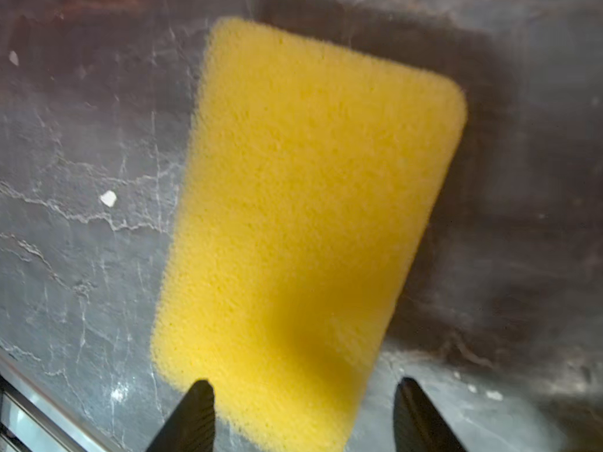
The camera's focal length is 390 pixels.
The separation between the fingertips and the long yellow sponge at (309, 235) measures 3.9cm.
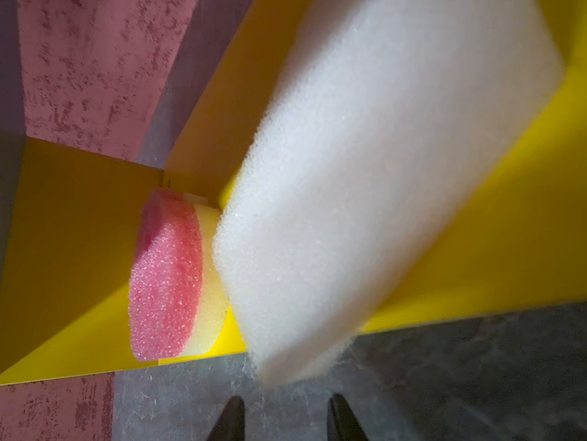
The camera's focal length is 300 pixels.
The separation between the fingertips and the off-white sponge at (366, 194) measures 7.0cm.
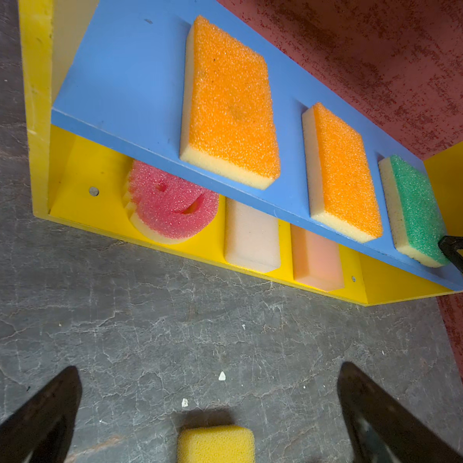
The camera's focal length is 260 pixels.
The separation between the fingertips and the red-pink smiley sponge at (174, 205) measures 19.3cm.
